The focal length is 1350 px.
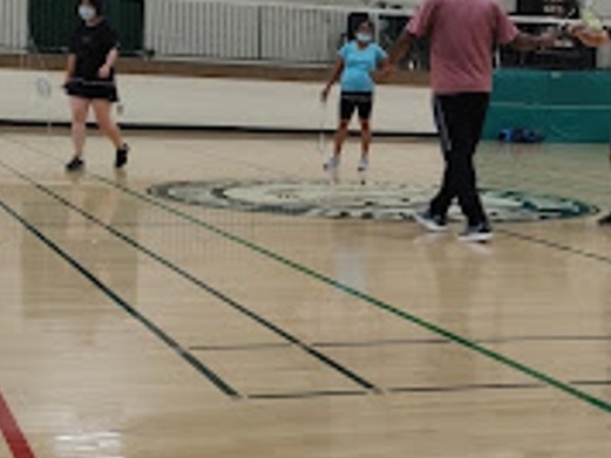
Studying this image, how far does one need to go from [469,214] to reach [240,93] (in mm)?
14703

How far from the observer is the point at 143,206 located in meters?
10.7

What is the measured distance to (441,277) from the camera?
24.9ft

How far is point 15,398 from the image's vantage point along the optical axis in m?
4.53

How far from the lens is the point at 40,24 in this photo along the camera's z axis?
24448mm

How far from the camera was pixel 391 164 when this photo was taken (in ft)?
56.3

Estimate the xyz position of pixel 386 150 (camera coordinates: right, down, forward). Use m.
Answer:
(1.22, -1.19, 20.39)

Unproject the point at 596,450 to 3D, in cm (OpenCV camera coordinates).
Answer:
(89, 68, 413)

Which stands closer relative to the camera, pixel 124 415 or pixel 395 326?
pixel 124 415

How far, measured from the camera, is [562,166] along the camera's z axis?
719 inches

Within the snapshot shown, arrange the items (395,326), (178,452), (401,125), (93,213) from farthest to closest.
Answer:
(401,125) > (93,213) > (395,326) > (178,452)

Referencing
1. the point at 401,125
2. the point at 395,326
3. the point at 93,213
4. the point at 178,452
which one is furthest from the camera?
the point at 401,125

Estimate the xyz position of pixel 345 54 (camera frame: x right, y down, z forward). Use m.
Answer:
(0.42, -1.85, 14.26)

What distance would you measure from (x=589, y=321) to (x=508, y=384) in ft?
4.89

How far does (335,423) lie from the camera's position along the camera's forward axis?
14.3 ft

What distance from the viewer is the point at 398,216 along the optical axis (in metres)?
10.7

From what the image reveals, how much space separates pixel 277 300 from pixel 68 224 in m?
3.18

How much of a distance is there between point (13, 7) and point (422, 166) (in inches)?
411

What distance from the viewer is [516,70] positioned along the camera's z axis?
25.3 meters

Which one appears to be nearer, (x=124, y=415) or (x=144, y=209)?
(x=124, y=415)

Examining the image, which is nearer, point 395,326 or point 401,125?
point 395,326

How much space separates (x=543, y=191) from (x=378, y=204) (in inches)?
116

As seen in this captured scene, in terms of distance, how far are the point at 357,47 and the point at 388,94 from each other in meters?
10.4
